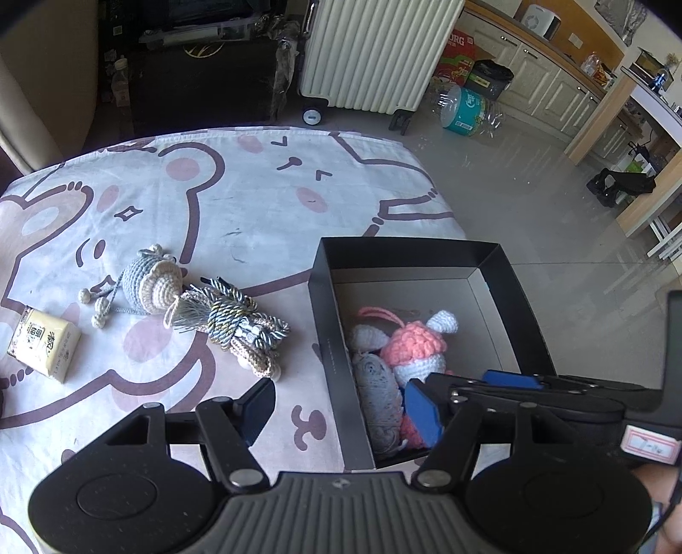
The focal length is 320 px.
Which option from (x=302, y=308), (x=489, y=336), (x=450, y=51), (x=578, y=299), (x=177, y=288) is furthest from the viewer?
(x=450, y=51)

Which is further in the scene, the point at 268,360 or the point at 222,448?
the point at 268,360

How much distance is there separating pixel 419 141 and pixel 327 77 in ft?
1.118

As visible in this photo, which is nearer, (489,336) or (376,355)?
(376,355)

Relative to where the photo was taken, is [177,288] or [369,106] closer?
[177,288]

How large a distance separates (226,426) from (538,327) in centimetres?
28.7

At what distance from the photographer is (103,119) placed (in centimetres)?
52.4

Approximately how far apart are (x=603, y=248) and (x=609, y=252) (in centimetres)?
5.2

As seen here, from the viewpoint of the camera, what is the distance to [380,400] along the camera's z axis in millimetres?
220

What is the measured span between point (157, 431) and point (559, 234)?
3.649ft

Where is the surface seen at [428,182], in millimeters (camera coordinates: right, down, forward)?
(135, -197, 443)

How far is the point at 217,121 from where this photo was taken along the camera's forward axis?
61.2 cm

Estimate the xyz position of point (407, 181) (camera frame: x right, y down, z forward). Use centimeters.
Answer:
(9.9, -18.9, 42.8)

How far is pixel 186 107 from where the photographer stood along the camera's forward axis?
54.5cm

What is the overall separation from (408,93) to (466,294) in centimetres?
69.2

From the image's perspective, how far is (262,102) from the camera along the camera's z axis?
2.030ft

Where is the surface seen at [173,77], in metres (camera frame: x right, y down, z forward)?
(-0.358, -0.503, 0.475)

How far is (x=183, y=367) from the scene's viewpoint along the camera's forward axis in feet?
0.781

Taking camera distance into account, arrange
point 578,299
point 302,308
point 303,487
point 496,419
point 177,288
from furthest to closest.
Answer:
point 578,299 → point 302,308 → point 177,288 → point 496,419 → point 303,487

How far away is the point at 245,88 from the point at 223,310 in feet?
2.023

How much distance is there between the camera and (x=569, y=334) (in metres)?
0.630

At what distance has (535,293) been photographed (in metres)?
0.655

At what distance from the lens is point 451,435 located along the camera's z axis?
7.6 centimetres
